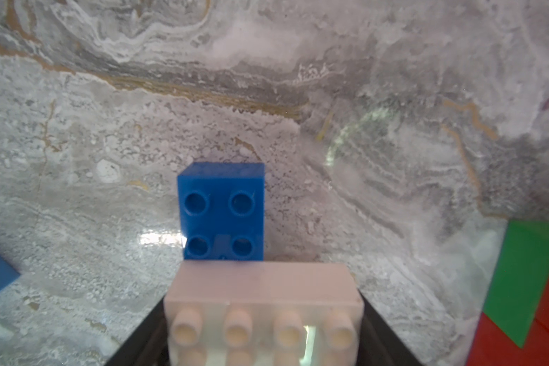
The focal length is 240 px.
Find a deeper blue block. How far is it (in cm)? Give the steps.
Location: (221, 190)
Edges: (179, 210), (263, 211)
Size in the image = √((263 − 179)² + (211 − 210)²) = 84 px
Physical size ≈ 3.1 cm
Distance from the camera = focal length × physical size ÷ size in the image = 240 × 3.1 ÷ 84 = 8.9 cm
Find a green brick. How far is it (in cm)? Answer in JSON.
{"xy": [534, 240], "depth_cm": 9.8}
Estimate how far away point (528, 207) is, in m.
0.107
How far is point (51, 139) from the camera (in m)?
0.102
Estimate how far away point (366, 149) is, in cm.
10.1
